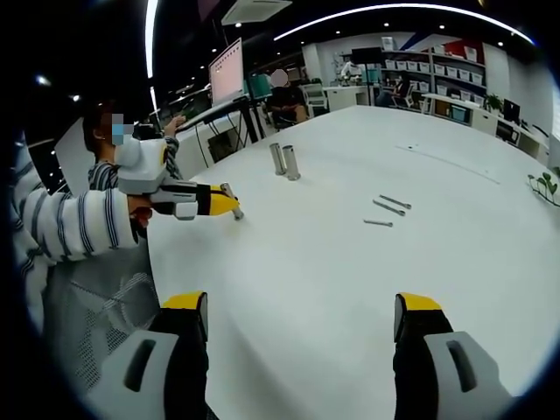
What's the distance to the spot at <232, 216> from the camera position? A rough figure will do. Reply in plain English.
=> I'd say 305mm.
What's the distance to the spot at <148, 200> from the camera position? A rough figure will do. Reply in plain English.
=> I'd say 185mm.
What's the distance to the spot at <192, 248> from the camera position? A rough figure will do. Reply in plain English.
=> I'd say 262mm.
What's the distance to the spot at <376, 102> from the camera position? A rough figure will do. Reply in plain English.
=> I'd say 3137mm.
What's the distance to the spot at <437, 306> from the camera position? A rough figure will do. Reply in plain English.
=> I'd say 71mm.
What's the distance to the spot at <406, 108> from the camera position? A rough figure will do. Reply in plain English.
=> I'd say 2827mm.
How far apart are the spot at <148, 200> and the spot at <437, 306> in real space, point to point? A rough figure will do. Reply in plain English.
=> Around 297mm.
